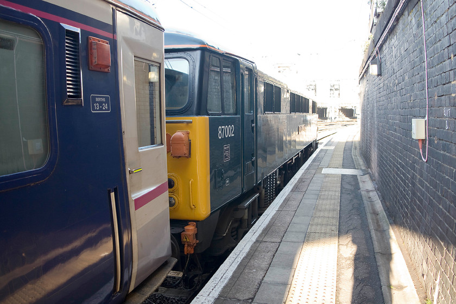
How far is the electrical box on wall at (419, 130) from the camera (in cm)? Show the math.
Endpoints: (418, 118), (418, 139)
Actual size ≈ 23.3 cm
Apparent size = 139 − 118 = 21 px
Focal length ≈ 390 px
Distance from the camera = focal length × actual size / apparent size = 390 × 23.3 / 21 = 432.7 cm
